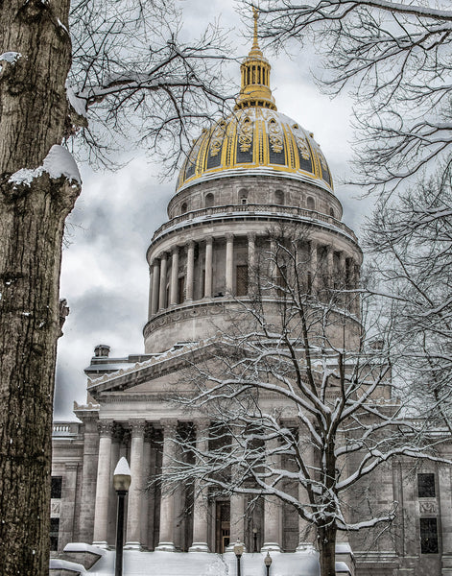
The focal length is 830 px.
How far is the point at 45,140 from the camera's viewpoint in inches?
289

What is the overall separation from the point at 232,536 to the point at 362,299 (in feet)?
79.4

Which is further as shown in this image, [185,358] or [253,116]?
[253,116]

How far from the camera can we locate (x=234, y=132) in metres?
69.2

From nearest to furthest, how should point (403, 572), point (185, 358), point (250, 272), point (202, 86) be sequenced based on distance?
point (202, 86)
point (250, 272)
point (185, 358)
point (403, 572)

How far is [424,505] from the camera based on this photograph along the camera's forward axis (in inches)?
2138

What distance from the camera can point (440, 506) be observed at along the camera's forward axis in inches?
2128

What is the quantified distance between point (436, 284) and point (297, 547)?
3315 centimetres

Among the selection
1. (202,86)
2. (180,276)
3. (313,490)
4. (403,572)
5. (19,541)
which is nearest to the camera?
(19,541)

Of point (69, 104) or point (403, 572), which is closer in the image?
point (69, 104)

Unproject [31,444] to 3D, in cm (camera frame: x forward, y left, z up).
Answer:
(656, 154, -123)

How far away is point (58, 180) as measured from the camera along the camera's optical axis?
7109 mm

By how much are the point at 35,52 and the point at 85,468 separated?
46220 millimetres

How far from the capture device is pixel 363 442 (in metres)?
25.9

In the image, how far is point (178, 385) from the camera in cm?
4716

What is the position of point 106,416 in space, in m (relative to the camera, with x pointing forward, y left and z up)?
(48.28, 6.96, -7.43)

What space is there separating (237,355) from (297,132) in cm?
4404

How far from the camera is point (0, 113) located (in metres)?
7.30

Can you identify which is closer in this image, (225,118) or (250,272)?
(225,118)

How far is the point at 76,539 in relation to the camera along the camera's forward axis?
5294 centimetres

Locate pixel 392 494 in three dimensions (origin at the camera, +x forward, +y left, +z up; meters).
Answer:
(50.59, -10.10, -12.58)

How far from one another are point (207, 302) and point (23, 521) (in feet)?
182

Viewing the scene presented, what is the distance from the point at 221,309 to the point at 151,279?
11.1 m
